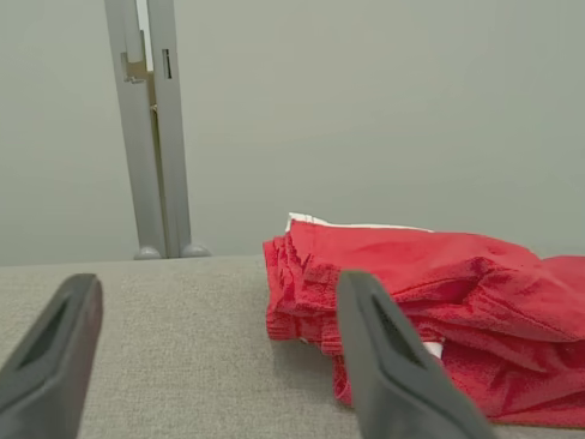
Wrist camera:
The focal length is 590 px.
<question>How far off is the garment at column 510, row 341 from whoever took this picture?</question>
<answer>30.5 cm.</answer>
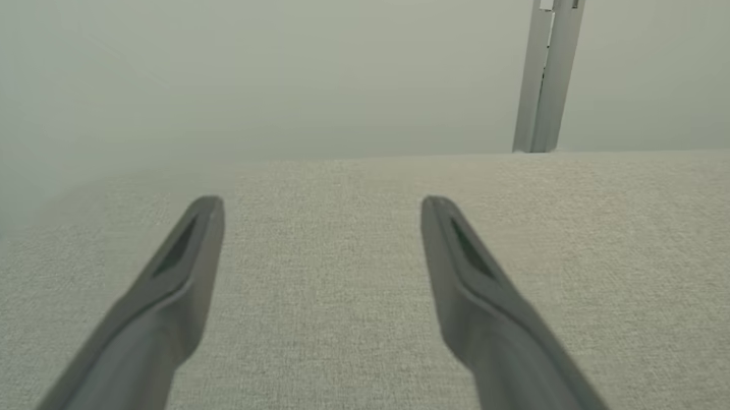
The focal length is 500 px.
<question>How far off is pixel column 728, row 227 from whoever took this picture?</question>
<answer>39.7 cm.</answer>
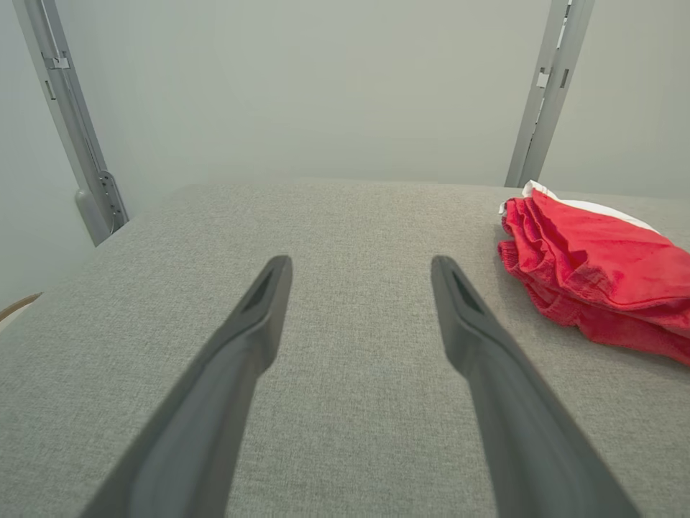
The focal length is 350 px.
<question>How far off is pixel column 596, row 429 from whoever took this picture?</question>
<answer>20.9 cm.</answer>
